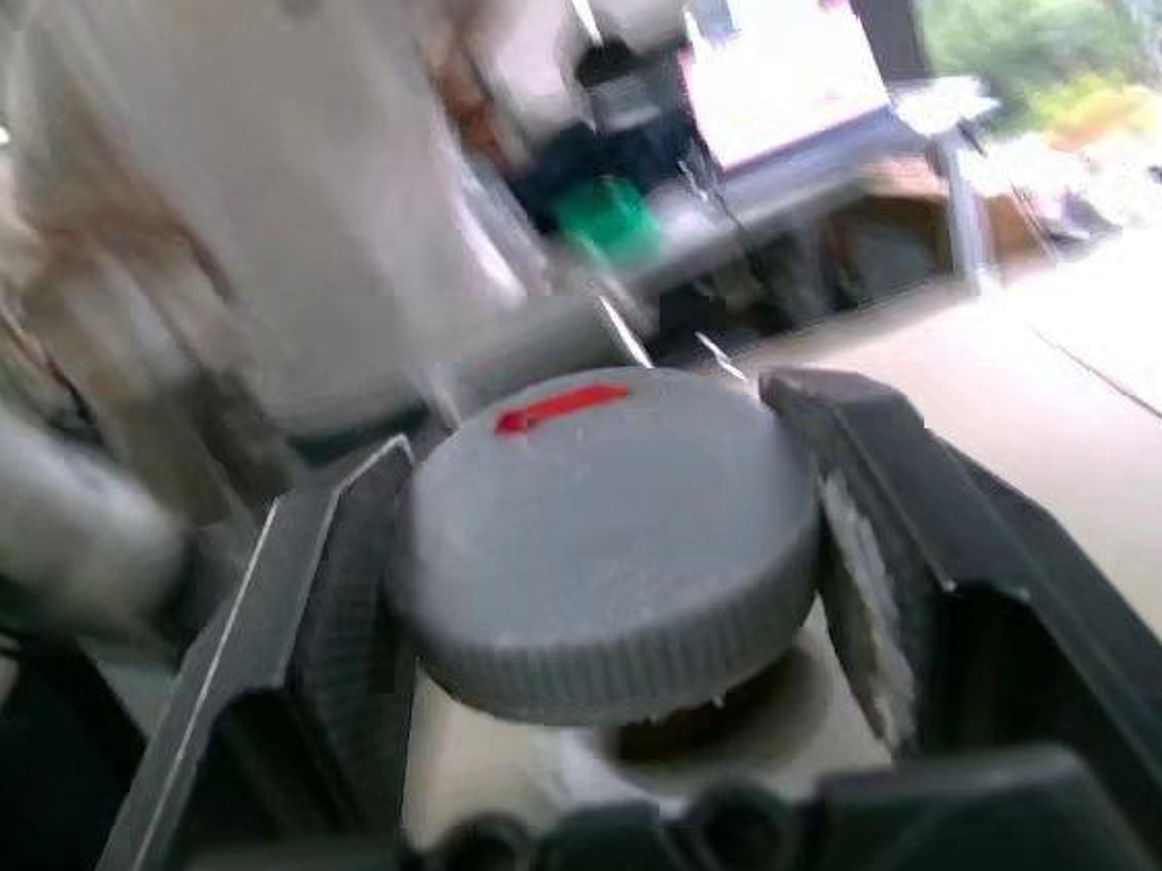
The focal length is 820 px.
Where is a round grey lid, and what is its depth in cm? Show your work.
Position in the image: (608, 530)
Opposite edges: (400, 546), (817, 546)
Apparent size = 817 - 400 = 417 px
True size ≈ 4.1 cm
Depth = focal length · true size / apparent size = 820 · 4.1 / 417 = 8.1 cm
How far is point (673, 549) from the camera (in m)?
0.077
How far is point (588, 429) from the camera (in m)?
0.098
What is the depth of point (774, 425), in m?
0.090
